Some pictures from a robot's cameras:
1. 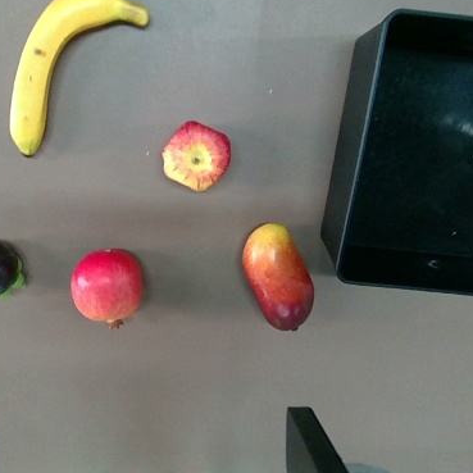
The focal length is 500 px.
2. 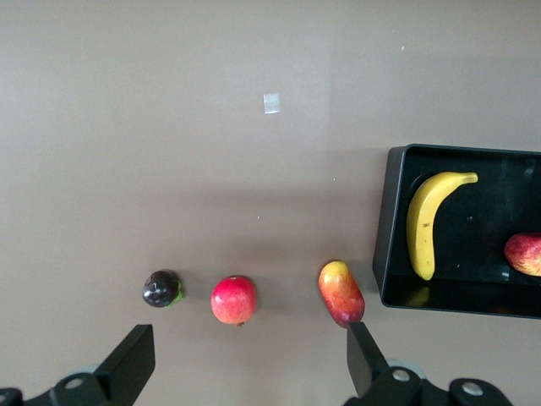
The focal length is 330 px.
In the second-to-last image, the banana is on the left.
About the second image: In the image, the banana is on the right.
